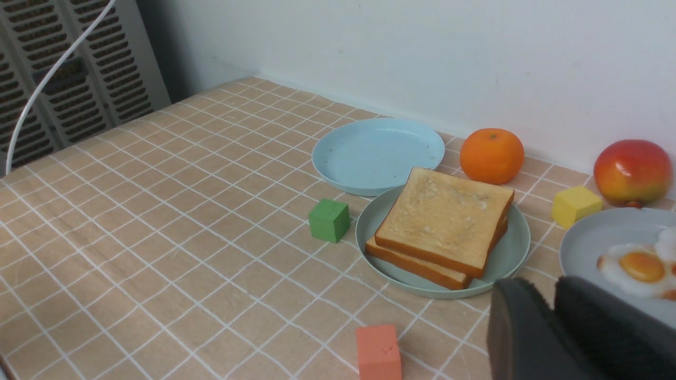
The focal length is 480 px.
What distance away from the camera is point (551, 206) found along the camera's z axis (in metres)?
0.568

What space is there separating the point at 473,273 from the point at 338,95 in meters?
0.494

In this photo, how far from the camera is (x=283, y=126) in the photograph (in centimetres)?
79.7

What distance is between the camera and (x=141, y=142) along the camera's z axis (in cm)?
80.1

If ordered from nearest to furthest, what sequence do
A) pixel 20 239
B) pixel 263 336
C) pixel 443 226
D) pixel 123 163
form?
pixel 263 336, pixel 443 226, pixel 20 239, pixel 123 163

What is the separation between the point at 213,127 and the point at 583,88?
0.566 meters

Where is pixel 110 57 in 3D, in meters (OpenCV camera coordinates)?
(-0.496, -0.295, 1.005)

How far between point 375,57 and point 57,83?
0.630 meters

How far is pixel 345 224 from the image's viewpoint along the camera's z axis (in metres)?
0.559

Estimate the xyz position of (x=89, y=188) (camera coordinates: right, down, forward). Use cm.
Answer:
(-37.7, -1.6, 70.2)

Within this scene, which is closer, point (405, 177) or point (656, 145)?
point (656, 145)

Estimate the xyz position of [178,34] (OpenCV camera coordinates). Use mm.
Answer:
(-401, -389, 1139)

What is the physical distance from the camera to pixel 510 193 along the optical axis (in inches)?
20.24

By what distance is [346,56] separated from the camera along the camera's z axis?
0.803 m

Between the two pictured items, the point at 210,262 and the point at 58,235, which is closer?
the point at 210,262

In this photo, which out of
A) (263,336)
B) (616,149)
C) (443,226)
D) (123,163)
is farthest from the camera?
(123,163)

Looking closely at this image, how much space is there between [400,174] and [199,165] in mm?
304

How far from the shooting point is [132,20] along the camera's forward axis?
1.019 metres

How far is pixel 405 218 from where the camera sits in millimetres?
510

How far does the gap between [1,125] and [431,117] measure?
2.561 feet

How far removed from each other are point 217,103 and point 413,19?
404 millimetres

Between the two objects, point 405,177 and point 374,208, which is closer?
point 374,208

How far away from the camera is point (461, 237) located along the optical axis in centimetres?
48.3
